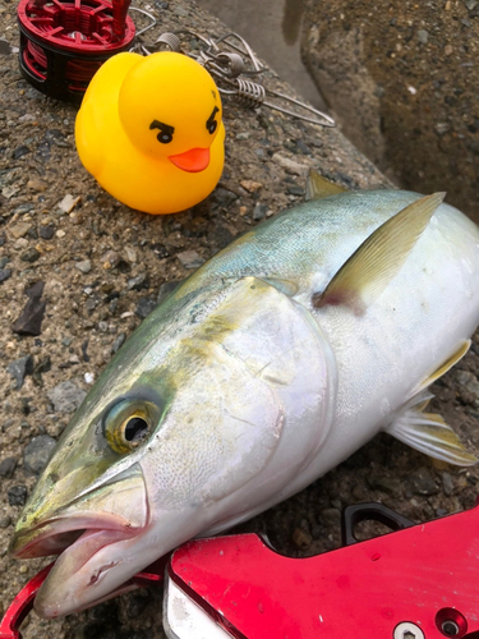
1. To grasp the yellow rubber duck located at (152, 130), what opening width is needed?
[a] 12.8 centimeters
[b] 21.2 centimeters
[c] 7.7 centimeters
c
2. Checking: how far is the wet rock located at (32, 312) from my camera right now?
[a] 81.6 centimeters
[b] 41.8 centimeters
b
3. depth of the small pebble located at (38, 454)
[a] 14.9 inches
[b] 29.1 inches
a
